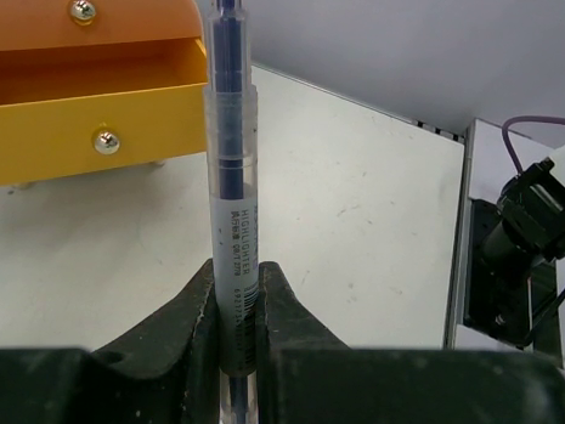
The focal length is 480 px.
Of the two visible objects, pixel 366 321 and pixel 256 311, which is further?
pixel 366 321

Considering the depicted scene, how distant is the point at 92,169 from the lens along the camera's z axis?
409 mm

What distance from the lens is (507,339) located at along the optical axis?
1.674 feet

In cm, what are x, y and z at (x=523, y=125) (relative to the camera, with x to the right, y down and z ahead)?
(37.5, -13.5, 76.0)

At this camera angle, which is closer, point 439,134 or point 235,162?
point 235,162

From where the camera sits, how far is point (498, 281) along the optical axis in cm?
55.6

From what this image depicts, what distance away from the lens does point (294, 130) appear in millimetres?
671

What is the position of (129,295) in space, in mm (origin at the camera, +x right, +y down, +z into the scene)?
(-147, 80, 450)

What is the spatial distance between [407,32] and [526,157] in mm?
261

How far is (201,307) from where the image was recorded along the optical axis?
0.331ft

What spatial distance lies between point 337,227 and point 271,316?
476 mm

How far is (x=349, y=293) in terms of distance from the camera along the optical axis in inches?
20.04

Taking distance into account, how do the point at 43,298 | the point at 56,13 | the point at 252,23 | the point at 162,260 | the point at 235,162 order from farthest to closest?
the point at 252,23 > the point at 162,260 > the point at 43,298 > the point at 56,13 > the point at 235,162

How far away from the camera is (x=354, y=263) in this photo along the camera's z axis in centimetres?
53.8

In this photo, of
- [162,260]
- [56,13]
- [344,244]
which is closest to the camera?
[56,13]

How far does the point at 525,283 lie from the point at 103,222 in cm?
48.3

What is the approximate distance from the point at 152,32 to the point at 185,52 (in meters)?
0.046

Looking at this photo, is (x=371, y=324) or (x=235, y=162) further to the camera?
(x=371, y=324)

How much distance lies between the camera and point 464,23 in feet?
2.240

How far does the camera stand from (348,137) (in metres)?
0.685

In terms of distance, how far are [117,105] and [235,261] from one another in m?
0.313

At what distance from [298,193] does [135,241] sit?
20.6 cm

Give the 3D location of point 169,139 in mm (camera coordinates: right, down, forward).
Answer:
(-102, -66, 427)
